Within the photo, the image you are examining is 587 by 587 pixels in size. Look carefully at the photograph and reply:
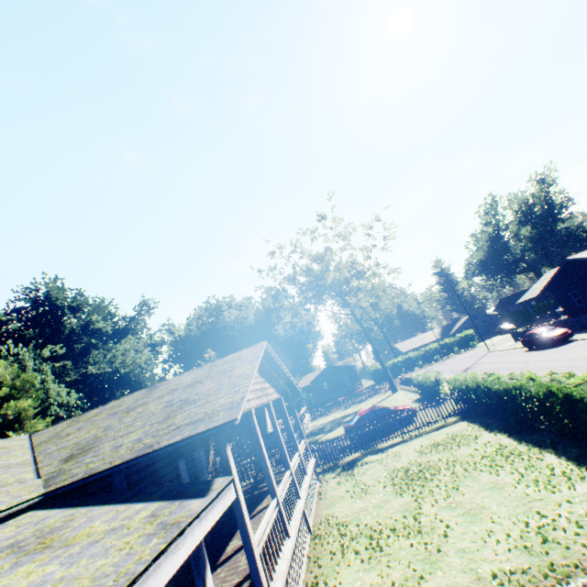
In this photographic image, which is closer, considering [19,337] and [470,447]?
[470,447]

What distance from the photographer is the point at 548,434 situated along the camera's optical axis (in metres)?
10.5

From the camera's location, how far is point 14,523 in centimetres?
521

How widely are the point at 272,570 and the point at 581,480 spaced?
7959mm

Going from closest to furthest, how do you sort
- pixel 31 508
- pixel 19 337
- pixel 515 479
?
1. pixel 31 508
2. pixel 515 479
3. pixel 19 337

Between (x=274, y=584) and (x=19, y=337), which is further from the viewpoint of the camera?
(x=19, y=337)

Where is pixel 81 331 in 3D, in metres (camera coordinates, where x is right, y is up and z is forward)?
(-28.53, -5.11, 39.44)

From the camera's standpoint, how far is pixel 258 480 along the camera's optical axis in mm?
14492

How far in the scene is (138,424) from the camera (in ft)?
26.0

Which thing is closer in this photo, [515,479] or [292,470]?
[515,479]

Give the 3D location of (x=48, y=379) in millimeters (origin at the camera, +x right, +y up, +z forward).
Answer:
(-25365, -8866, 30344)

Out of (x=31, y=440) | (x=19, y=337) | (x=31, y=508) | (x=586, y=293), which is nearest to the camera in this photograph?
(x=31, y=508)

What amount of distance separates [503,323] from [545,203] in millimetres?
29542

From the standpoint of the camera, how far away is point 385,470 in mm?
12969

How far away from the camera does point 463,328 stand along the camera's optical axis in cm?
6338

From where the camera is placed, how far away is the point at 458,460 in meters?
11.1

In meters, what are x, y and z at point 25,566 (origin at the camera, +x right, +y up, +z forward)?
(-3.25, -3.30, 3.55)

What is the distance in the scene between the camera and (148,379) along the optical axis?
1590 inches

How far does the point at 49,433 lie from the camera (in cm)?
1109

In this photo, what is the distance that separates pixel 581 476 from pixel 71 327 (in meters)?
51.5

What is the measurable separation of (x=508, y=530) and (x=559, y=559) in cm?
127

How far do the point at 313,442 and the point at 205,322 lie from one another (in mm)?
58901

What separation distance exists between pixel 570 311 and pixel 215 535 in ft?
129
